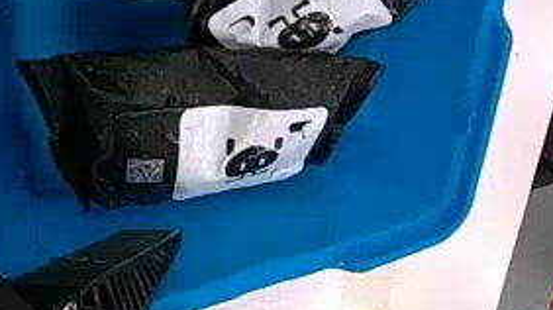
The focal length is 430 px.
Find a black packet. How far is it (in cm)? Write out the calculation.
Location: (179, 124)
Edge pixels: (49, 133), (351, 117)
Size in the image = √((351 − 49)² + (133 − 117)²) = 302 px
Physical size ≈ 12.2 cm
Distance from the camera = focal length × physical size / size in the image = 430 × 12.2 / 302 = 17.4 cm
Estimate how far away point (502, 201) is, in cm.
39.4
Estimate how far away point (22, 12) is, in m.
0.169
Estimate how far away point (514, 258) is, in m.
2.047
